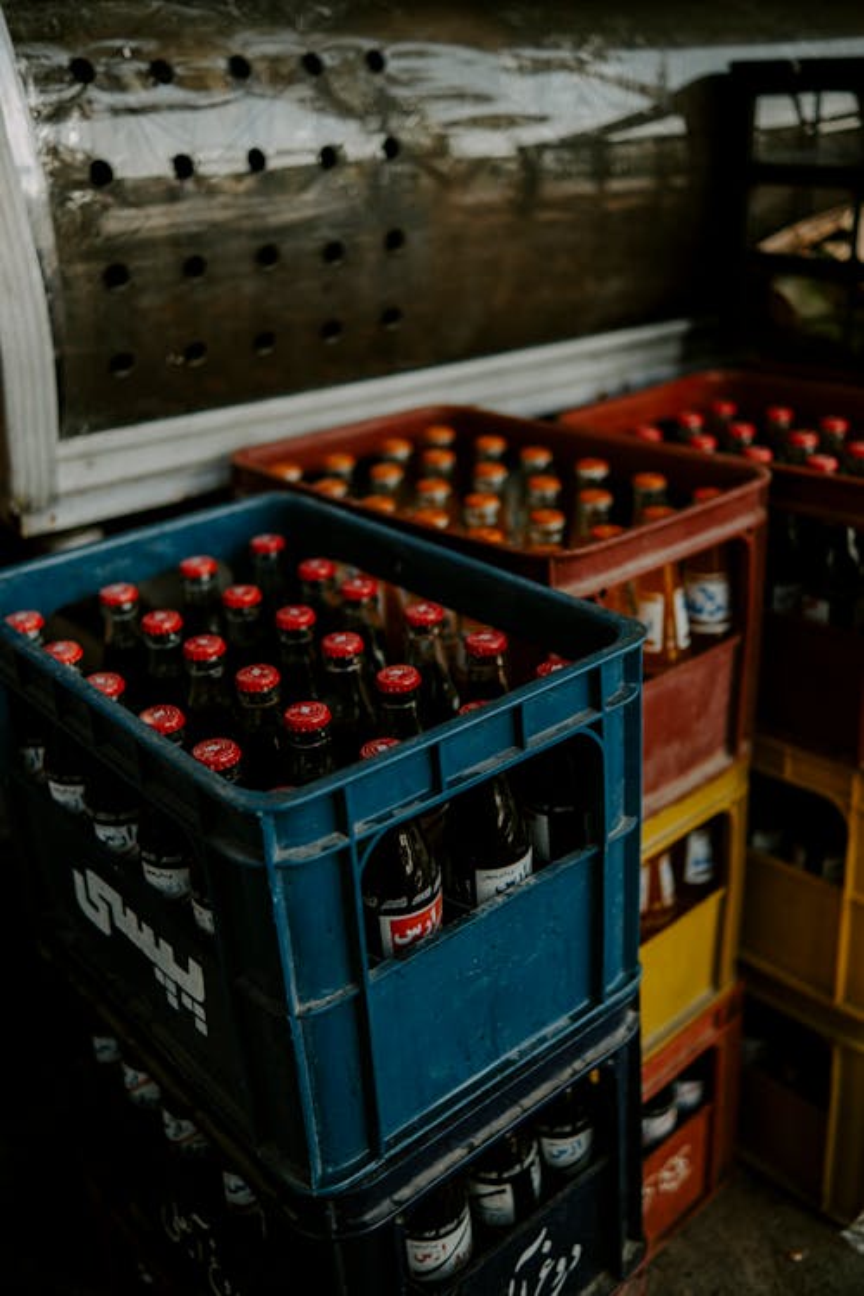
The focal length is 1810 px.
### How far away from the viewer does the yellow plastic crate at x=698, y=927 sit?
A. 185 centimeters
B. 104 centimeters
A. 185 centimeters

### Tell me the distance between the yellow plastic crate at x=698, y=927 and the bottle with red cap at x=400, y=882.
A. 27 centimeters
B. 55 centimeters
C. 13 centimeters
B. 55 centimeters

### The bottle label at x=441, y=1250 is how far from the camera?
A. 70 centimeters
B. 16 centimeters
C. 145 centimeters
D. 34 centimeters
C. 145 centimeters

